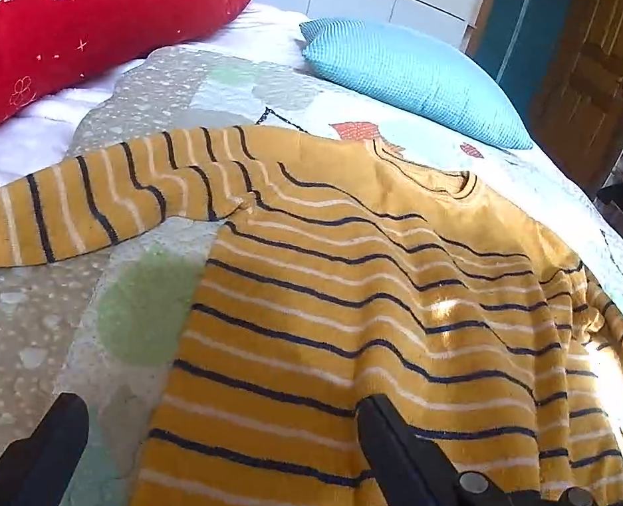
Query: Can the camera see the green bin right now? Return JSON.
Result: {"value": false}
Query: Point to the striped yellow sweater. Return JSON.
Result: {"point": [361, 374]}
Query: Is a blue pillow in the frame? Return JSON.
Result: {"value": true}
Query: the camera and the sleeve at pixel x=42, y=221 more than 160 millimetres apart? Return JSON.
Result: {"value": true}
